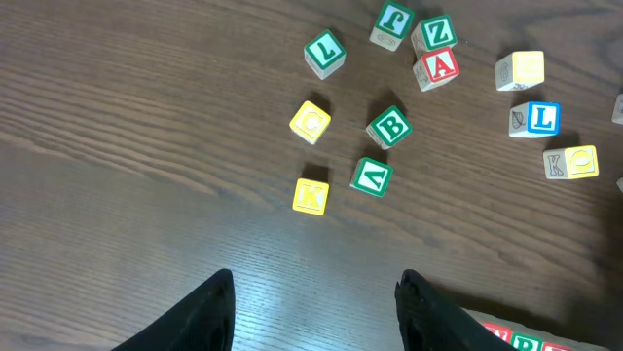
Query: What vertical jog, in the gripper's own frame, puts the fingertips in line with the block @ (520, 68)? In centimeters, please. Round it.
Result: Move the gripper 3cm up.
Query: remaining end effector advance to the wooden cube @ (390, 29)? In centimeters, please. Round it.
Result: The wooden cube @ (390, 29): 26cm.
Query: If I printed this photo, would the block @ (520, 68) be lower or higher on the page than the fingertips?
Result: The block @ (520, 68) is higher in the photo.
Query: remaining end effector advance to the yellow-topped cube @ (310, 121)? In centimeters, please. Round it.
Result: The yellow-topped cube @ (310, 121): 22cm.
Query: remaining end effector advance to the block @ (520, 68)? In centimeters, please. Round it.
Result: The block @ (520, 68): 24cm.
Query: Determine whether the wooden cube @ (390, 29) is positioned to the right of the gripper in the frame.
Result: Yes.
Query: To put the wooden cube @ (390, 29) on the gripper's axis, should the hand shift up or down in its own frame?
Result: You'd move up.
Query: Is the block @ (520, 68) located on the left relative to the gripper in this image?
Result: No.
